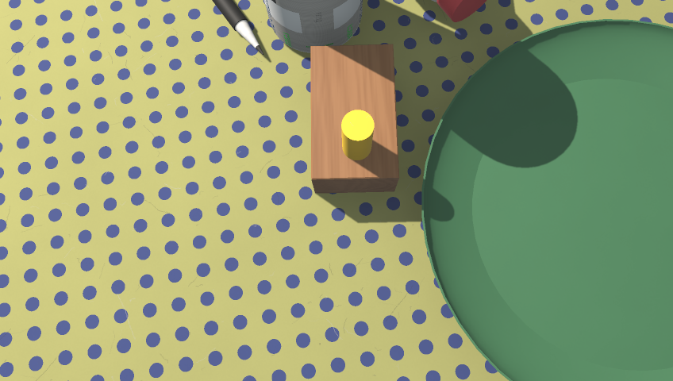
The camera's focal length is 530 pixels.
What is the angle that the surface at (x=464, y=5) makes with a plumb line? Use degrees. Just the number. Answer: 0
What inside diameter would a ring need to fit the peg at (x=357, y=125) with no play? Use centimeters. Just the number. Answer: 1.4
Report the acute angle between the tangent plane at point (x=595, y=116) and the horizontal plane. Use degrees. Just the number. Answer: 0
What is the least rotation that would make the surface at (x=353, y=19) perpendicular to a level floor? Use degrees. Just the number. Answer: 0
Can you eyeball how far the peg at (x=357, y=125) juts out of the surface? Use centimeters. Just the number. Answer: 2.9
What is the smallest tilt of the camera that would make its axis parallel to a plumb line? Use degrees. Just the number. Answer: 14
